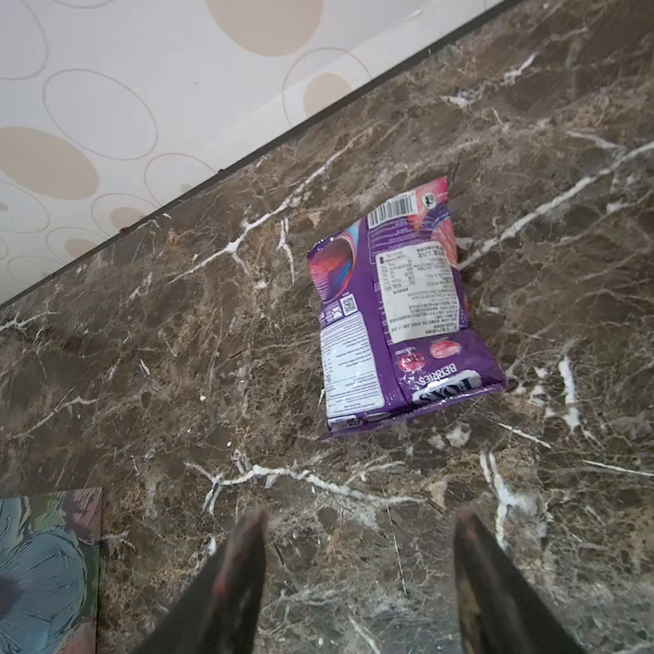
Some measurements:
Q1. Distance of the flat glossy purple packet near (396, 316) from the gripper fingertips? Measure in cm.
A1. about 15.0cm

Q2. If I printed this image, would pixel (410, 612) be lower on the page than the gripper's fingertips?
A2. yes

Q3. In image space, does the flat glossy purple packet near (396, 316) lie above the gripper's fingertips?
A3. yes

